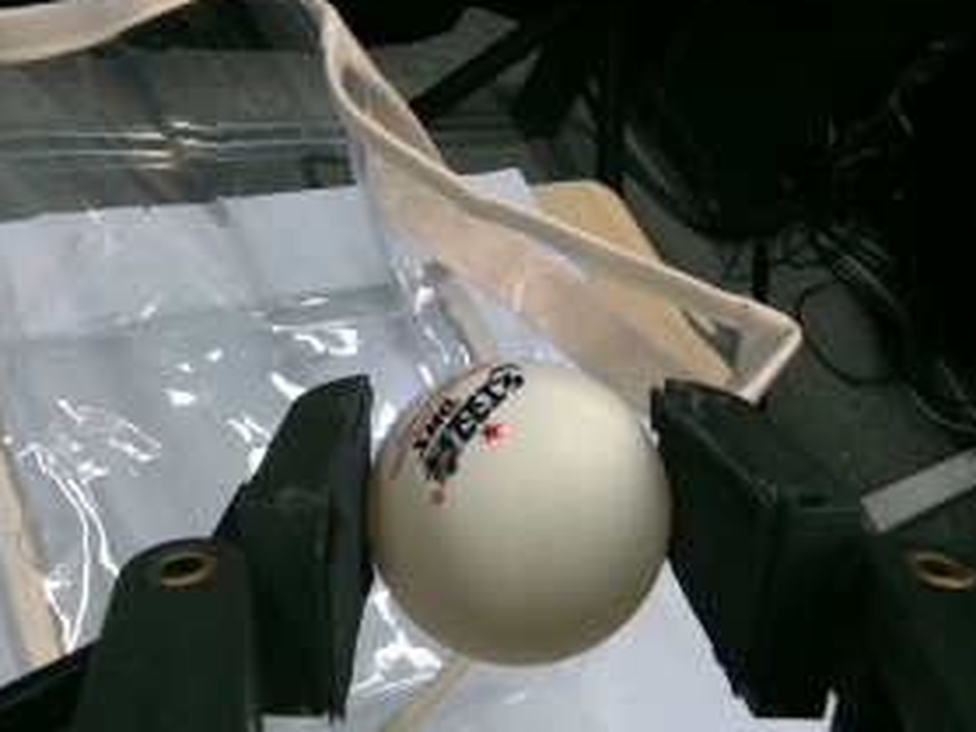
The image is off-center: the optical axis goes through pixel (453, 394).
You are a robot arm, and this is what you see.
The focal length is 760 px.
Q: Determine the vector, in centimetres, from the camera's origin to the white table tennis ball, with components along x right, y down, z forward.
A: 0.7, 1.1, 8.5
